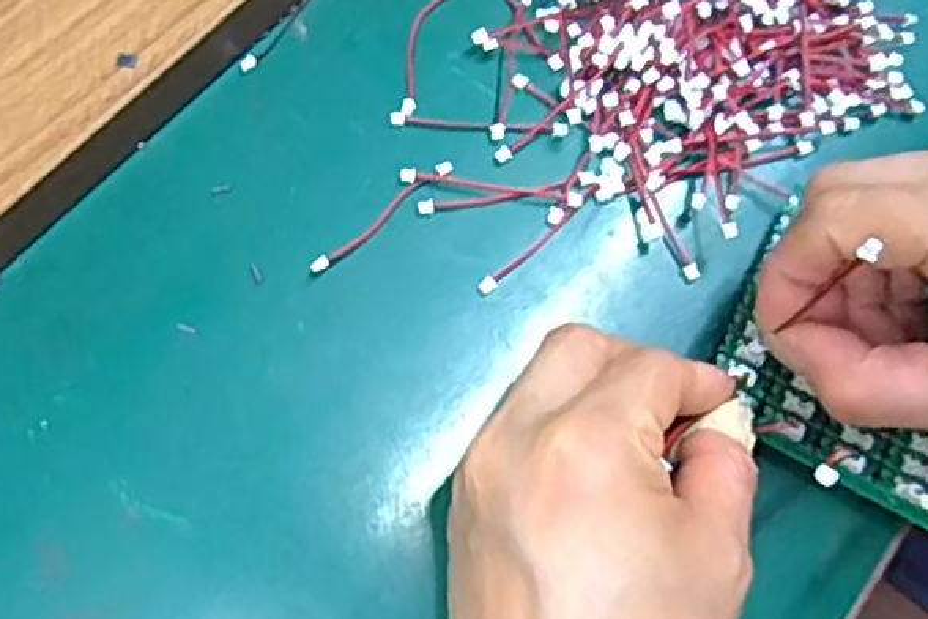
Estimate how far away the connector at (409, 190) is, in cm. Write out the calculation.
Opposite edges: (309, 274), (446, 161)
Actual span ≈ 5.6 cm
Apparent span = √((446 - 309)² + (274 - 161)²) = 178 px
Focal length ≈ 950 px
Depth = focal length · actual span / apparent span = 950 · 5.6 / 178 = 29.9 cm
